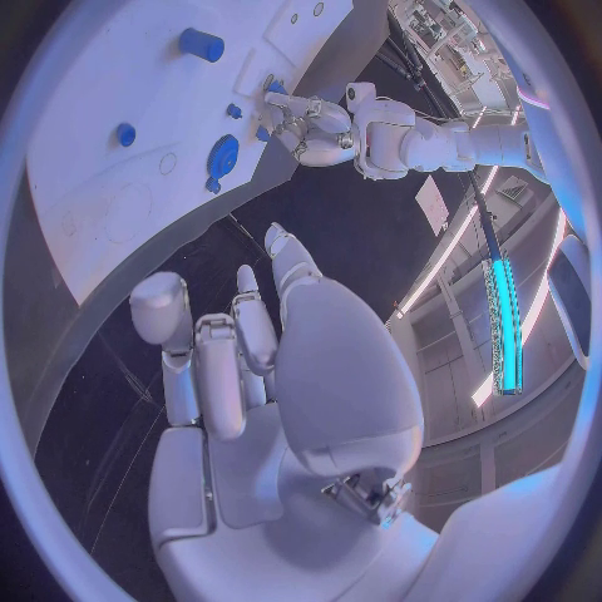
Could you estimate how far the point at (168, 240) is from the camera, in centimeters?

23.2 cm.

Could you estimate how far the point at (201, 217) is from the camera, in centimeters?

29.4 cm.

Could you estimate how far the point at (151, 393) is from the camera, in centimeters?

48.7 cm.

